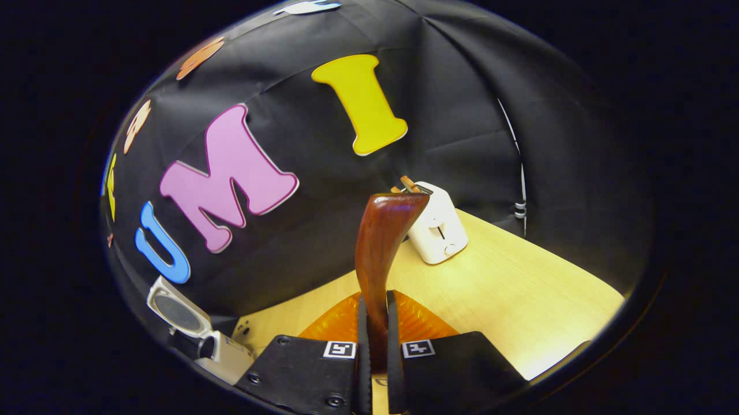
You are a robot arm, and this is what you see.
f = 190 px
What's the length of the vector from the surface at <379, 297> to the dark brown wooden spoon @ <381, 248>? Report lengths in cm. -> 4.1 centimeters.
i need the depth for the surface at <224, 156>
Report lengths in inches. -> 12.2 inches.
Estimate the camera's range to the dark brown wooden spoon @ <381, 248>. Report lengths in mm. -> 89 millimeters.
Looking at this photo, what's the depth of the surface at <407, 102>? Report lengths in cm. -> 39.1 centimeters.
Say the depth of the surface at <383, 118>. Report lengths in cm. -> 39.9 centimeters.
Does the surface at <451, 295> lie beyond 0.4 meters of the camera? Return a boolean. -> False
